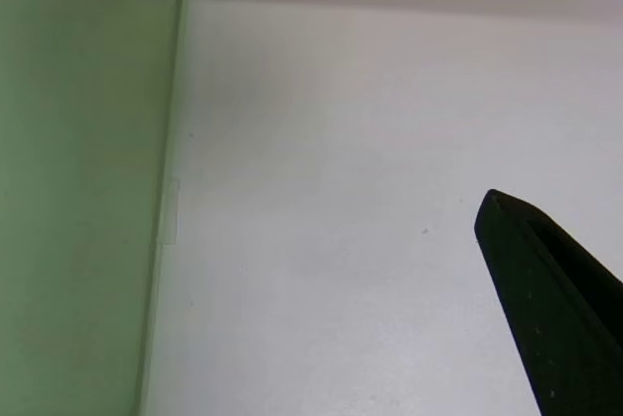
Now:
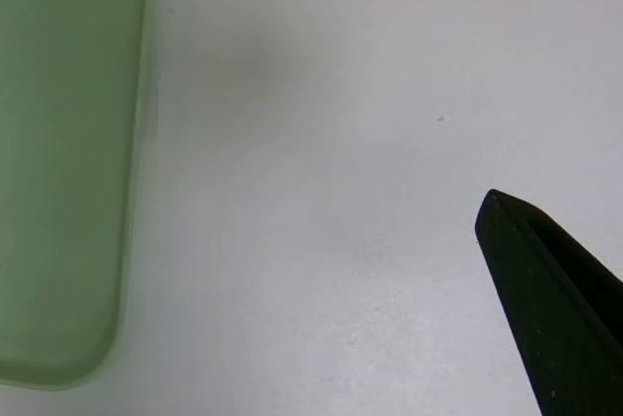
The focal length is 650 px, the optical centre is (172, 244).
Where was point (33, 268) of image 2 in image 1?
[65, 354]
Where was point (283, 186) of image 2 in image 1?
[290, 283]
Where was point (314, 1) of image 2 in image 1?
[314, 122]
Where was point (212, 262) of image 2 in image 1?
[226, 350]
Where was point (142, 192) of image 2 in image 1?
[164, 287]
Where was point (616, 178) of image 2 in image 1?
hidden
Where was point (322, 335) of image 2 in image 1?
out of view
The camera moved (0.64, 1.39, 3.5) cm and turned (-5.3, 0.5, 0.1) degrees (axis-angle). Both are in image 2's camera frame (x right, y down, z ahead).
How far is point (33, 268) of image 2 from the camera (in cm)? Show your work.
In image 1: (65, 354)
Lens distortion: small
With the camera's turn undone = (65, 354) rotated by (5.3, -0.5, -0.1) degrees = (61, 293)
Disparity in x = 61 - 33 = 28 px
Pixels from centre = 61 - 172 = -111 px
Depth = (focal length * move right - pixels from centre * move ahead) / disparity = (650 * 0.64 - (-111) * 3.5) / 28 = (416 - (-388.5)) / 28 = 804.5 / 28 = 28.7 cm
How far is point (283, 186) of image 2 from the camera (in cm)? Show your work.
In image 1: (290, 283)
Lens distortion: small
With the camera's turn undone = (290, 283) rotated by (5.3, -0.5, -0.1) degrees = (284, 223)
Disparity in y = 223 - 186 = 37 px
Pixels from centre = 223 - 244 = -21 px
Depth = (focal length * move down - pixels from centre * move ahead) / disparity = (650 * 1.39 - (-21) * 3.5) / 37 = (903.5 - (-73.5)) / 37 = 977 / 37 = 26.4 cm
